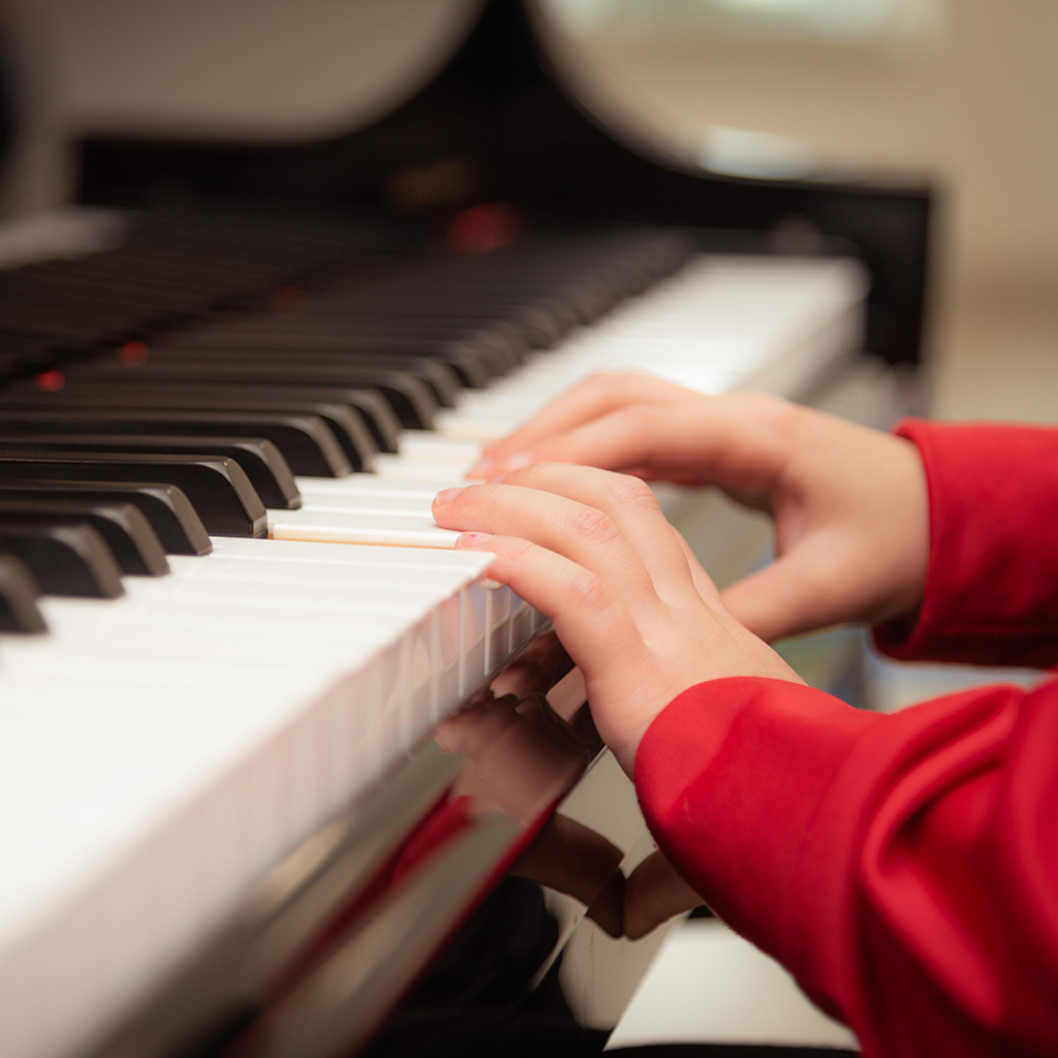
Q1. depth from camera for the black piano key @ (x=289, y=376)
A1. 537mm

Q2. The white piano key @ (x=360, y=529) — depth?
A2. 420mm

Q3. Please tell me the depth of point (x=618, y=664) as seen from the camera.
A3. 394mm

